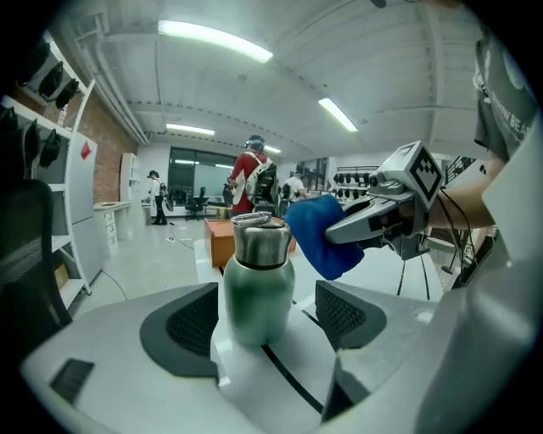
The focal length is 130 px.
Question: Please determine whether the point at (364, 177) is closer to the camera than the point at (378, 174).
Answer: No.

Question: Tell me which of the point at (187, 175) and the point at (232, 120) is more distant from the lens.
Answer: point at (187, 175)

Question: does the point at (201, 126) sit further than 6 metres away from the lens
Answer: No.

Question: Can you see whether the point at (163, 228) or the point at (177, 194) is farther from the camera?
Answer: point at (177, 194)

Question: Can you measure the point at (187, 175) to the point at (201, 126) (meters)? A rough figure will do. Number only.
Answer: 1.8

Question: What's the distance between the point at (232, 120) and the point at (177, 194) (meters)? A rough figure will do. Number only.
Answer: 3.0

